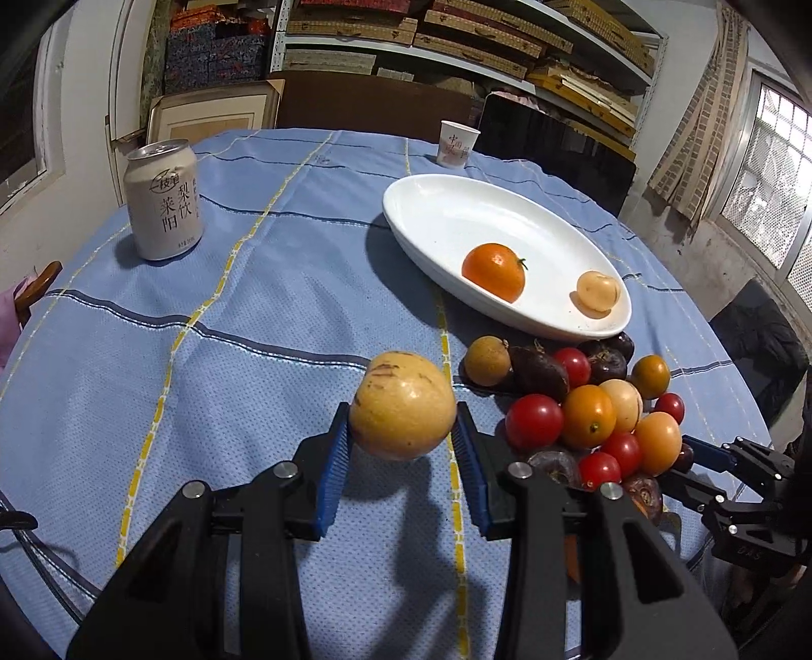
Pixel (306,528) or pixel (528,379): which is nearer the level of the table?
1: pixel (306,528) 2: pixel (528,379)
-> 2
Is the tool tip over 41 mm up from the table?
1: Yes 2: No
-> 2
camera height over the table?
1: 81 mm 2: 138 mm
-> 2
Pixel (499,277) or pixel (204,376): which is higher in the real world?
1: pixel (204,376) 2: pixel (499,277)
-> 2
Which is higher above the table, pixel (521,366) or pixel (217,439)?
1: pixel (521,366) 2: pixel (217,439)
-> 1
